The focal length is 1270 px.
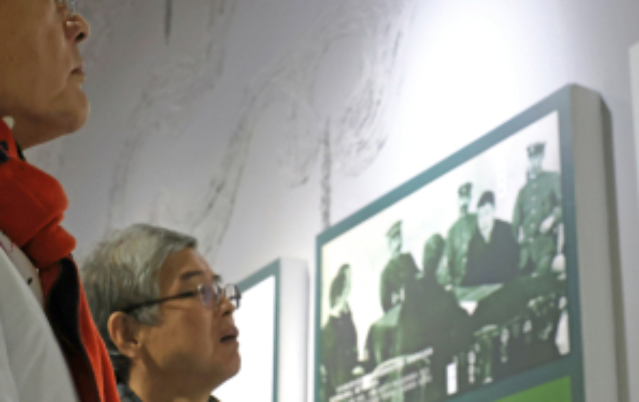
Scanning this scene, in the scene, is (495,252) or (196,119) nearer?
(495,252)

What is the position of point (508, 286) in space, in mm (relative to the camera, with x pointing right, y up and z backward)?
(438, -199, -2912)

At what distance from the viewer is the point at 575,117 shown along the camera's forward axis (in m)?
2.83

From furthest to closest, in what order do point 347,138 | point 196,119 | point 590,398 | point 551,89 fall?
point 196,119, point 347,138, point 551,89, point 590,398

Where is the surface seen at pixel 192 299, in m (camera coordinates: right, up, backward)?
(-0.33, -0.26, -3.28)

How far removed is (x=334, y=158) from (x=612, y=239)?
4.39 ft

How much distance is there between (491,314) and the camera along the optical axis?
2950 millimetres

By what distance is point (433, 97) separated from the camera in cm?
350

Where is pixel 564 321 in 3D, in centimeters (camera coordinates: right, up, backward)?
(53, -26, -269)

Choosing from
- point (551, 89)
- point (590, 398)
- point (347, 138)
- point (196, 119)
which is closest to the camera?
point (590, 398)

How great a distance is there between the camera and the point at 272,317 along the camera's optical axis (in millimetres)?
3911

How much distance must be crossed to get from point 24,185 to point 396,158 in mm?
2268

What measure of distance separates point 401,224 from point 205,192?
1444 millimetres

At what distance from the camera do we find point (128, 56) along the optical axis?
575 cm

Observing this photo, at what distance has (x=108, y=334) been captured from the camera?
3271 millimetres

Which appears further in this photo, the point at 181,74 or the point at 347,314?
the point at 181,74

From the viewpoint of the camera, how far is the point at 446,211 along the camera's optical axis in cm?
321

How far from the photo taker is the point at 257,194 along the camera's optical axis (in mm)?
4338

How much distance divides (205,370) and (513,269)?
828 mm

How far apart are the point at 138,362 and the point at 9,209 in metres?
1.86

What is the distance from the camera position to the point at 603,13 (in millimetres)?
2931

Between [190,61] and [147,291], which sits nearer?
[147,291]

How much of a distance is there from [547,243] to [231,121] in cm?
205
